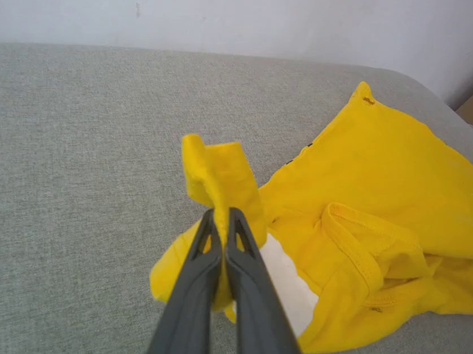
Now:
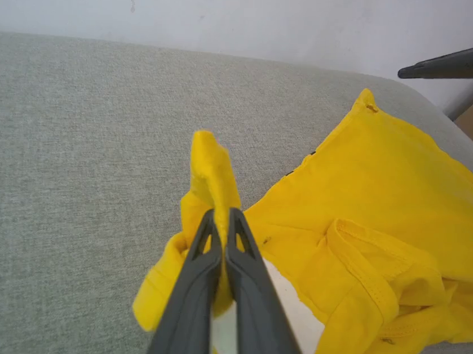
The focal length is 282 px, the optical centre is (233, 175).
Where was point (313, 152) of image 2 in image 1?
[310, 144]
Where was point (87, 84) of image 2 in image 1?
[102, 90]
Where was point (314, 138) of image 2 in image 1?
[311, 131]
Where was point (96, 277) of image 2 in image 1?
[121, 256]
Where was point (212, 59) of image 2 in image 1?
[215, 60]
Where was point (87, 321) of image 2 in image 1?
[115, 292]
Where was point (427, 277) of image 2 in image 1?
[408, 251]
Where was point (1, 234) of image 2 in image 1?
[40, 223]
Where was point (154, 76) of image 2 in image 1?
[162, 79]
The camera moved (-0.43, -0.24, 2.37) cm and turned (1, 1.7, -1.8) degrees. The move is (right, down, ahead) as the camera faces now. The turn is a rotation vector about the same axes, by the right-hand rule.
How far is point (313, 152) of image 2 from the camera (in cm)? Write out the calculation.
In image 1: (310, 144)
Lens distortion: small
Corrected for the turn = (310, 144) rotated by (-1, -1.7, 1.8) degrees = (302, 151)
Shift in x = 302 - 313 = -11 px
Pixels from centre = 302 - 233 = 69 px
Depth = (focal length * move right - pixels from centre * move ahead) / shift = (282 * (-0.43) - 69 * 2.37) / (-11) = (-121.26 - 163.53) / (-11) = -284.79 / (-11) = 25.9 cm
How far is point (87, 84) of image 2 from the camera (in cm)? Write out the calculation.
In image 1: (102, 90)
Lens distortion: small
Corrected for the turn = (102, 90) rotated by (-1, -1.7, 1.8) degrees = (95, 90)
Shift in x = 95 - 87 = 8 px, too small to triangulate
Estimated depth ≈ 23.5 cm
